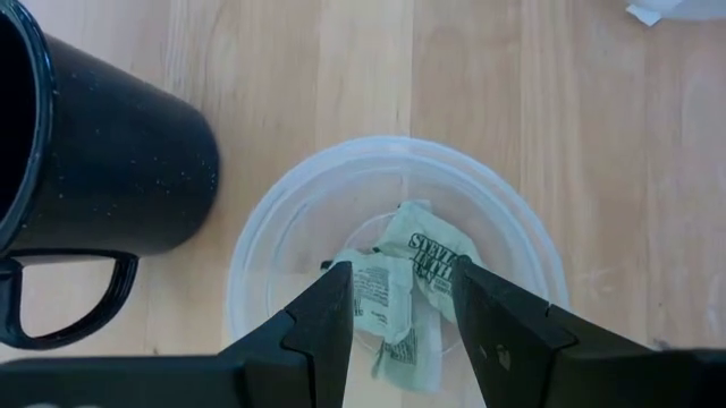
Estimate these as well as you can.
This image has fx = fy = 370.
- How far ahead of the fingertips, along the approach axis, is the black mug? Use a full sentence.
- The fingertips would come level with the black mug after a forward move of 1.2 inches.
- Before approaching the black mug, how far must I move horizontally and vertically to be lined up? Use a full sentence.
- Relative to where the gripper currently aims, the black mug lies 4.0 inches left and 1.1 inches up.
- Q: lateral offset of the green-and-white packet at [422, 239] from the end effector's fingertips. Use a full sentence.
- The left-right offset of the green-and-white packet at [422, 239] with respect to the end effector is 0.5 inches right.
- Would the hand remain short of the green-and-white packet at [422, 239] following a 0.9 inches forward move along its axis? Write 1 for yes and 0 for no.
- 1
